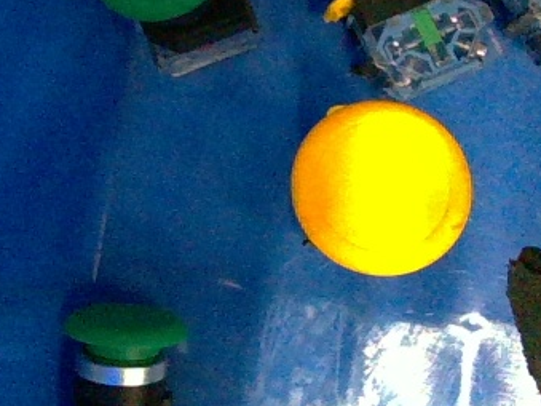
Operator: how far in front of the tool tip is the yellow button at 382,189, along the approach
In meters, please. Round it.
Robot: around 0.04 m
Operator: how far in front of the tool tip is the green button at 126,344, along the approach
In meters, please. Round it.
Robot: around 0.05 m
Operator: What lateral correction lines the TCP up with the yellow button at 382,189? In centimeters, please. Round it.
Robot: 3 cm right
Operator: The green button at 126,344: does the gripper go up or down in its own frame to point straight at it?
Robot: down
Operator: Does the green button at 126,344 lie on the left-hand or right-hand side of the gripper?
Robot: left
